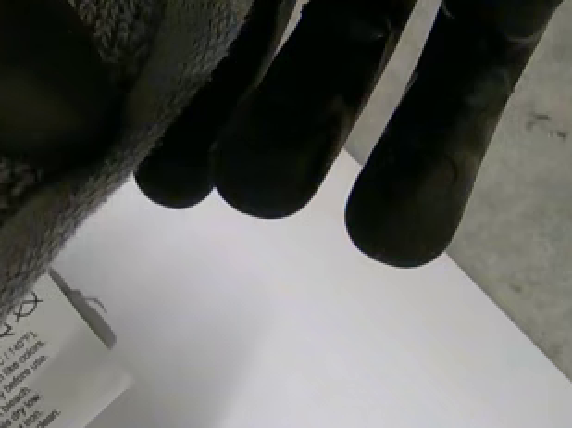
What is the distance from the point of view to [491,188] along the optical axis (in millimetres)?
538

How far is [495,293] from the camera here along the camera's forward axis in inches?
21.84

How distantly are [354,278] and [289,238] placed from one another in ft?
0.148

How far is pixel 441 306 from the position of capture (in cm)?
45.7

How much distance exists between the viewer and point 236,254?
1.026ft

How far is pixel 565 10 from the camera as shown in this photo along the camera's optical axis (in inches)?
19.64

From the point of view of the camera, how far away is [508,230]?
54.3 centimetres

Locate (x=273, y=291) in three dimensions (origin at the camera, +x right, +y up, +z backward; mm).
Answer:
(-6, -33, -313)

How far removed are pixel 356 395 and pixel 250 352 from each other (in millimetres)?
58

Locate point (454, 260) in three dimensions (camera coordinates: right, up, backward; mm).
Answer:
(121, -35, -558)

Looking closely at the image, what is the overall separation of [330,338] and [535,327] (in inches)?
11.26

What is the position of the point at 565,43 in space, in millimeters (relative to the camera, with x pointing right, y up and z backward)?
(175, 107, -503)

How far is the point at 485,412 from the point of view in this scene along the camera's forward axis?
389 mm

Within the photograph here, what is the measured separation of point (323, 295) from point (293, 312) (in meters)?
0.037

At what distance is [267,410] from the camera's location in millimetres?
248

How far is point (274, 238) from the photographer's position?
356mm
